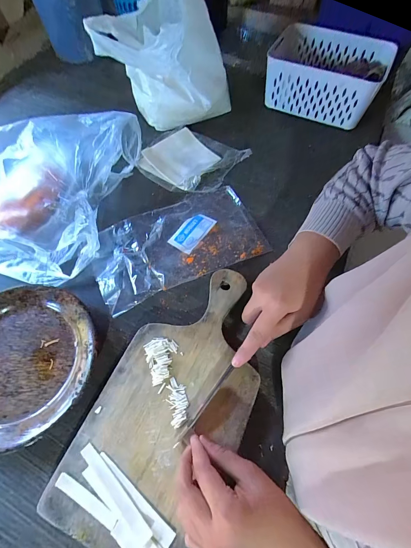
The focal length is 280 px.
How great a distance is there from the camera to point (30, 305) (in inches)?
14.37

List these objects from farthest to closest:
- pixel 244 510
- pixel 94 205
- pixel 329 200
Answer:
pixel 94 205, pixel 329 200, pixel 244 510

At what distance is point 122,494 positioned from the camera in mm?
272

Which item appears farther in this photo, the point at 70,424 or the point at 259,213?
the point at 259,213

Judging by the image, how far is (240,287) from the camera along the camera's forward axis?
1.232 feet

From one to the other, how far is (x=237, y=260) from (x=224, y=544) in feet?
0.986

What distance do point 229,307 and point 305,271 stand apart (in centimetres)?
10.5

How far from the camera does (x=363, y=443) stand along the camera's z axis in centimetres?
20.1

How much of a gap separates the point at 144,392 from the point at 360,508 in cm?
21.6

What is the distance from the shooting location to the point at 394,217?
1.143 feet

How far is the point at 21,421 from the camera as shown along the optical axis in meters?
0.302

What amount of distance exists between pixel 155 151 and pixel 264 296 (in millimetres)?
347

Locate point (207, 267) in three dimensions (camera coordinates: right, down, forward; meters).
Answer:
(0.003, -0.010, 0.403)

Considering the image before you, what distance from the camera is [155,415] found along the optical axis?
0.305 metres

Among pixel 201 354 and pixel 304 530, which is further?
pixel 201 354

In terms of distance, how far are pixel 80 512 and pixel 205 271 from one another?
0.290 meters

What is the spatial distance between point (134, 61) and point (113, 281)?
1.293 feet

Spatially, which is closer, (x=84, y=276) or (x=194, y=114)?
(x=84, y=276)

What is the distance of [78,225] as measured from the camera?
15.55 inches

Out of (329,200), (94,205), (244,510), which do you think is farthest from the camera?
(94,205)

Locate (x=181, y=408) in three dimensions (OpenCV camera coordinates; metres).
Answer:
(-0.026, 0.147, 0.308)

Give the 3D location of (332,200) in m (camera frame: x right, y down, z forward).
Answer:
(0.165, -0.095, 0.365)

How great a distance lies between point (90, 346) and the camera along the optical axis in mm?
328
